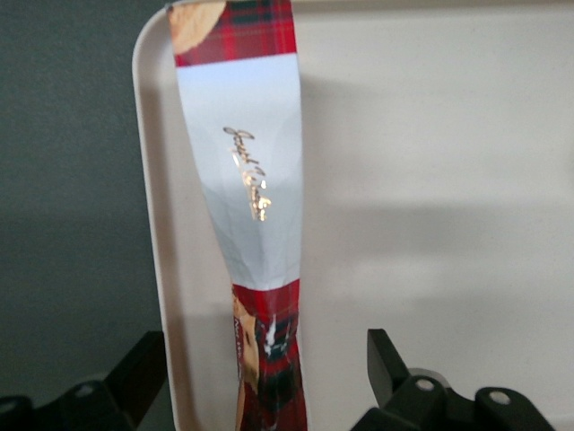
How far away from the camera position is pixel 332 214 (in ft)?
0.67

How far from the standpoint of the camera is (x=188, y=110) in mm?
103

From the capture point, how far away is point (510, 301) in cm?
21.9

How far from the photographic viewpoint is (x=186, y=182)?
0.652 ft

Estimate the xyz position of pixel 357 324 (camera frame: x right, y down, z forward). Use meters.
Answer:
(0.042, 0.065, 0.217)

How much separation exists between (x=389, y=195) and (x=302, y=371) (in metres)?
0.12

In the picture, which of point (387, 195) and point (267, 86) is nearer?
point (267, 86)

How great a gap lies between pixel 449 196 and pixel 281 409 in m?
0.15

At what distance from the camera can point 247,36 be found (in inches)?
3.95

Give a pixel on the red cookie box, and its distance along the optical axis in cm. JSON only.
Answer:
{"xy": [247, 180], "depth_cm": 10.6}

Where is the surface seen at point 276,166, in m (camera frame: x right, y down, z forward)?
(-0.004, -0.016, 0.107)

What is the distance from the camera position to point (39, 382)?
216 mm

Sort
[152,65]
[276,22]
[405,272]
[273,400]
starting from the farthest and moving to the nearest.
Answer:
[405,272] → [152,65] → [273,400] → [276,22]

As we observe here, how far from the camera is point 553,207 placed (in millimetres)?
210

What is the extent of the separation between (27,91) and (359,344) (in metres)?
0.24

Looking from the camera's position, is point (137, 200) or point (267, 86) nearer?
point (267, 86)

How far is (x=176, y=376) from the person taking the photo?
21.0cm

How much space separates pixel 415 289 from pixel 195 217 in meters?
0.14
